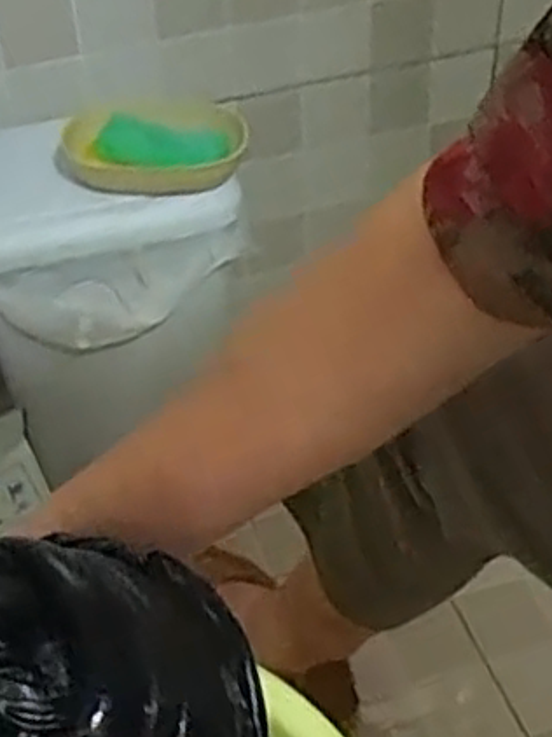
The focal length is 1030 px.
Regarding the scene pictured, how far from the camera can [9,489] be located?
744 mm

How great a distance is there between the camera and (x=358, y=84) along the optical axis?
114.6 centimetres

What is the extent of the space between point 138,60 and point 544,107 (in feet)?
2.484

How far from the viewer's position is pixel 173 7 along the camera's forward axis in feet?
3.329

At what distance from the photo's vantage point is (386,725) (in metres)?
0.839

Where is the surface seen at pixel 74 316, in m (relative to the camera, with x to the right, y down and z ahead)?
(-0.172, -0.043, 0.876)

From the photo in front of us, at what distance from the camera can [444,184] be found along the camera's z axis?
0.382m

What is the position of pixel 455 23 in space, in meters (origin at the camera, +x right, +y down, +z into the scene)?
(0.192, -0.371, 1.150)

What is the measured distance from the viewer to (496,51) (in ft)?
3.878

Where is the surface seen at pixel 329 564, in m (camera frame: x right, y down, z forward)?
(0.040, 0.149, 0.775)

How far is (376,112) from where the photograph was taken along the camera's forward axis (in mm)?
1170

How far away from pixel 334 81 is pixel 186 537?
813mm

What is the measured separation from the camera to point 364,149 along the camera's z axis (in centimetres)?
118.4

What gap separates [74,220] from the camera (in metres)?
0.827
